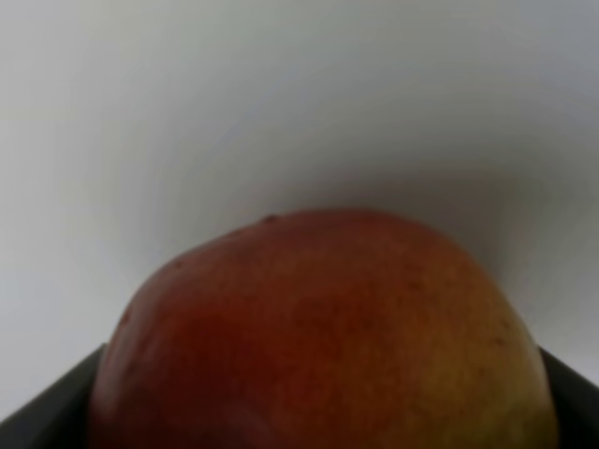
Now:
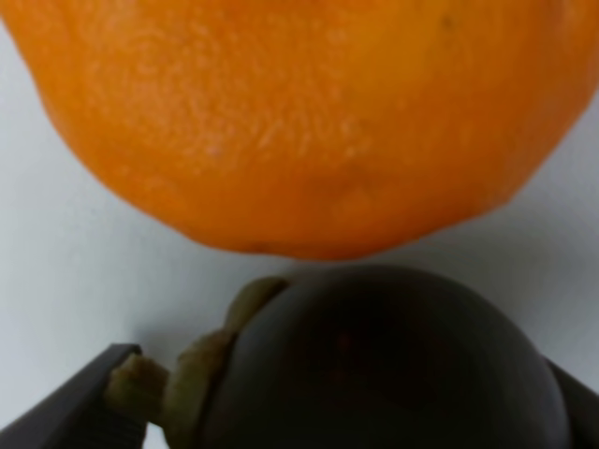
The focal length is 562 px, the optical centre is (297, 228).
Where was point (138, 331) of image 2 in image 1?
out of view
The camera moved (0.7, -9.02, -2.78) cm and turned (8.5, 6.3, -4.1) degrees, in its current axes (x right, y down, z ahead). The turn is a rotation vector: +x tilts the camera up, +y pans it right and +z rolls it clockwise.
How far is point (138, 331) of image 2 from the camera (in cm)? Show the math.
In image 1: out of view, so can't triangulate
Depth by eye: about 12.2 cm
